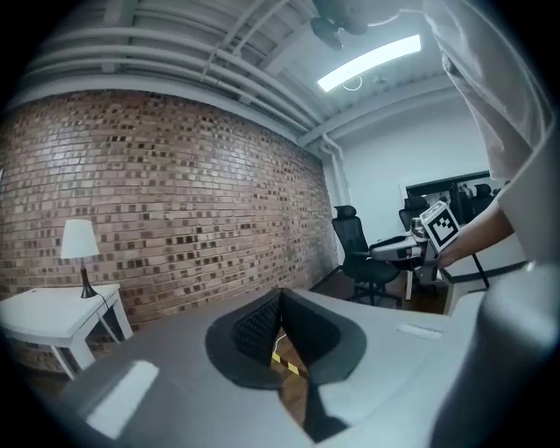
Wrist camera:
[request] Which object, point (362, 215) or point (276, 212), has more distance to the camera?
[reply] Point (362, 215)
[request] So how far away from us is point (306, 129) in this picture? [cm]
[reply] 191 centimeters
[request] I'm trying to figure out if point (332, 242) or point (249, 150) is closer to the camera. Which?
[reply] Point (249, 150)
